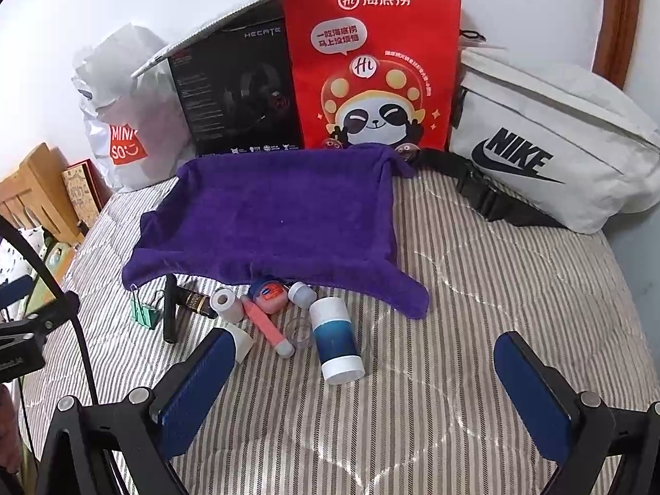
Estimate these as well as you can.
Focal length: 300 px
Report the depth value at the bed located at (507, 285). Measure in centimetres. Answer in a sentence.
Looking through the camera, the bed located at (507, 285) is about 31.2 centimetres away.
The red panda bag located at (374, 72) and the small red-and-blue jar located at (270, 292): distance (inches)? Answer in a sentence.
As the crow flies, the red panda bag located at (374, 72) to the small red-and-blue jar located at (270, 292) is 12.3 inches.
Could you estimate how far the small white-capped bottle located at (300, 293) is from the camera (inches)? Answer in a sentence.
The camera sees the small white-capped bottle located at (300, 293) at a depth of 11.6 inches.
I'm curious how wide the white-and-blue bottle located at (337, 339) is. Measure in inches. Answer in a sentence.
For the white-and-blue bottle located at (337, 339), the width is 1.4 inches.
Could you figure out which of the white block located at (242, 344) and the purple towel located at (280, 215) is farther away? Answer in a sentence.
Between the white block located at (242, 344) and the purple towel located at (280, 215), the greater distance from the camera belongs to the purple towel.
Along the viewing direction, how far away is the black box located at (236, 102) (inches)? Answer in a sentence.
From the lens, the black box located at (236, 102) is about 16.3 inches away.
